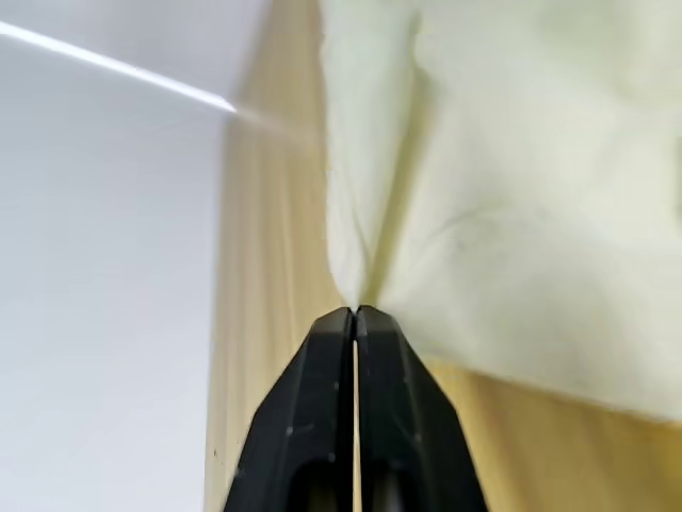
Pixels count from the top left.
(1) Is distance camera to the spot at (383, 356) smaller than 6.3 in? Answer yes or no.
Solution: yes
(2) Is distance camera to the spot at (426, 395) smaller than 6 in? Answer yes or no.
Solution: yes
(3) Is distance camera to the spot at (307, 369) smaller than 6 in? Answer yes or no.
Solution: yes
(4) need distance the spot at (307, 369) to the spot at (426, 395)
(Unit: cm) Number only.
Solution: 2.4
